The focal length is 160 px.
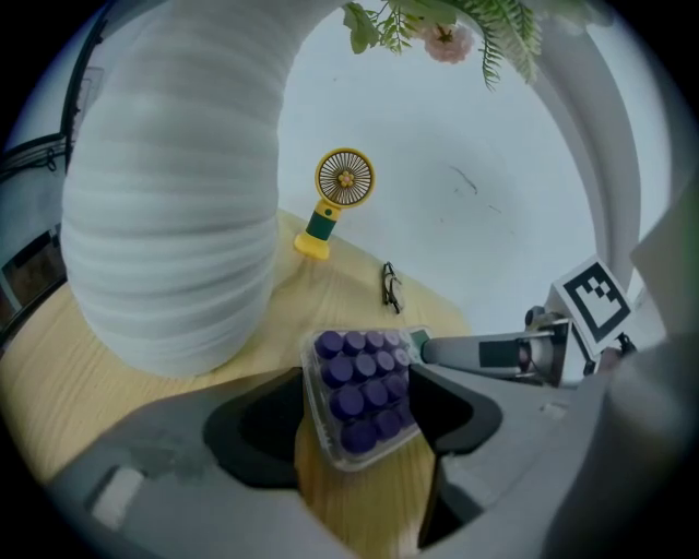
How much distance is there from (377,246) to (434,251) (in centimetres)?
12.7

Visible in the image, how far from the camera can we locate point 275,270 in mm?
168

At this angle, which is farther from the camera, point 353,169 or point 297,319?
point 353,169

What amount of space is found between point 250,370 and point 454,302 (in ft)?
1.525

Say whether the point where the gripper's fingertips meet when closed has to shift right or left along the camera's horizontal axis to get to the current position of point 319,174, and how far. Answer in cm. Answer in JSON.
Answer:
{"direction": "left", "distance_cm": 4.8}

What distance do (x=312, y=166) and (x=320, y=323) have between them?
27.3cm

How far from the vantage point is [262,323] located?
11.8 cm

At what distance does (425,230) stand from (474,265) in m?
0.164

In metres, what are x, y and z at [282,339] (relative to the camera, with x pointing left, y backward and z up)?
(0.055, -0.119, -0.045)

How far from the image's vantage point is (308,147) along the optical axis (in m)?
0.239

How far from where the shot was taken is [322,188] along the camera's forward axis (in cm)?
18.5

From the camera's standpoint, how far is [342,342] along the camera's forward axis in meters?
0.112

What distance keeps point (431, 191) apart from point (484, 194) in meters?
0.122

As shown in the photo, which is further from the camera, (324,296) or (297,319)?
(324,296)

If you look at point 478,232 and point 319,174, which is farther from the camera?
point 478,232

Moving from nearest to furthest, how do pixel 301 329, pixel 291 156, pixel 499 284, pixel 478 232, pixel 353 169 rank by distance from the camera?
pixel 301 329
pixel 353 169
pixel 291 156
pixel 478 232
pixel 499 284

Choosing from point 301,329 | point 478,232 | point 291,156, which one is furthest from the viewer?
point 478,232

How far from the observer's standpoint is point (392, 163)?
0.825 ft

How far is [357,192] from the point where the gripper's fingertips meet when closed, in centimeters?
18.4

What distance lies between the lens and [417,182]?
0.267 metres

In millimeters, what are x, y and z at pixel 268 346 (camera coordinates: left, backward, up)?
(62, -108, -48)

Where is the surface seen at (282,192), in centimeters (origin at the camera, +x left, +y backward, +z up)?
(13.7, -28.1, 17.2)

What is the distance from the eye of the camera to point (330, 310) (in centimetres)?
16.8

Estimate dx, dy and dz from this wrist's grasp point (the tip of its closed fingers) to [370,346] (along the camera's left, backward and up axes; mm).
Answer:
(-5, -6, 5)

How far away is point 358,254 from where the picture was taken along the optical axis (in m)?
0.314

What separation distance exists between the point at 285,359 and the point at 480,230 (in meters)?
0.419
